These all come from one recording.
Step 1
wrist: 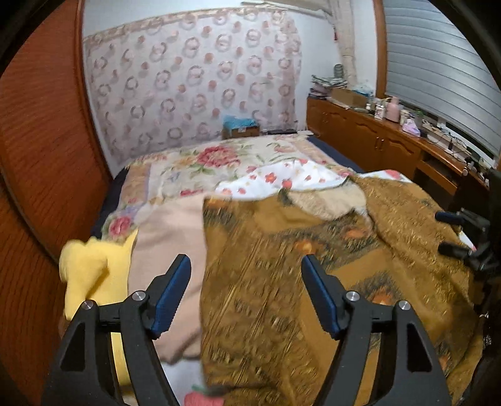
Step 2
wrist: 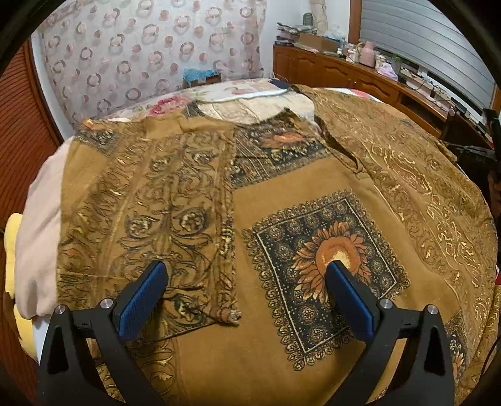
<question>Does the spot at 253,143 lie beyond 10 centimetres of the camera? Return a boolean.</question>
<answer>true</answer>
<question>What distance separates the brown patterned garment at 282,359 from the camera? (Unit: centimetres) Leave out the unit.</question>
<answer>8.1</answer>
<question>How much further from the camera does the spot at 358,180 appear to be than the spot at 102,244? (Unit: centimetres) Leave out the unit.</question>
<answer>4.2</answer>
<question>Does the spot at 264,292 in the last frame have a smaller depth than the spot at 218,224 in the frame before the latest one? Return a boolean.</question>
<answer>true</answer>
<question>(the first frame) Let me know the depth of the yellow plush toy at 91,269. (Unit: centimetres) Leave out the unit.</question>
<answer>29.6</answer>
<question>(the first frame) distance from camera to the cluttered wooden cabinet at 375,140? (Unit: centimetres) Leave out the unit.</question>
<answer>121.6</answer>
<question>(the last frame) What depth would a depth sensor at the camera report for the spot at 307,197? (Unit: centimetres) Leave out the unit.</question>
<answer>14.8</answer>
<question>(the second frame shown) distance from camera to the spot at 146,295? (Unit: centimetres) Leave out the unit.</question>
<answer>7.8</answer>
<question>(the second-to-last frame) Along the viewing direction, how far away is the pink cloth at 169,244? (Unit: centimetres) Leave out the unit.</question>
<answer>23.6</answer>
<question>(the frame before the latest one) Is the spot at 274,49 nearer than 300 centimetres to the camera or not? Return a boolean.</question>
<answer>true</answer>
